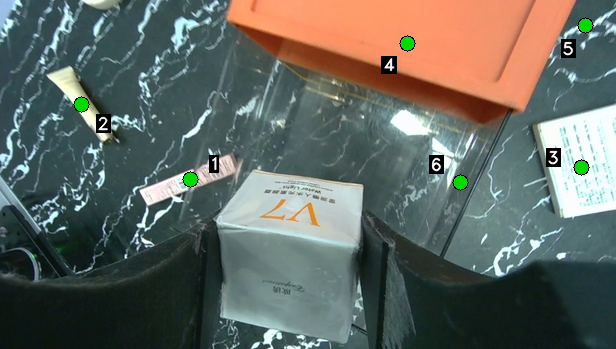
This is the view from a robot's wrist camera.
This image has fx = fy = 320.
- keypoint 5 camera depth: 25.0 cm
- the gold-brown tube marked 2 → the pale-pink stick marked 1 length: 18.7 cm
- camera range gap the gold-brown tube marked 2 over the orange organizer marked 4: 24.1 cm
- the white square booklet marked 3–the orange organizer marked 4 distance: 19.5 cm
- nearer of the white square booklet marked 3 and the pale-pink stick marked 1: The white square booklet
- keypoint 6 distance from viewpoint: 28.3 cm
